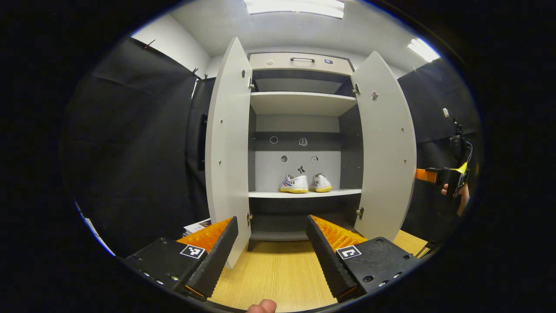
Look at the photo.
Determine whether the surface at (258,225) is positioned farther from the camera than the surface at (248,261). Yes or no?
Yes
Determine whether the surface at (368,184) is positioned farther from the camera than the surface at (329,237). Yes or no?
Yes
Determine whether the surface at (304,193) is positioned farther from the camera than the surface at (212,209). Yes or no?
Yes
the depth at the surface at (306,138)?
31.6 in
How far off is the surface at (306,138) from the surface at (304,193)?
15.8 in
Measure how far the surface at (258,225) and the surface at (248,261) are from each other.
8.7 in
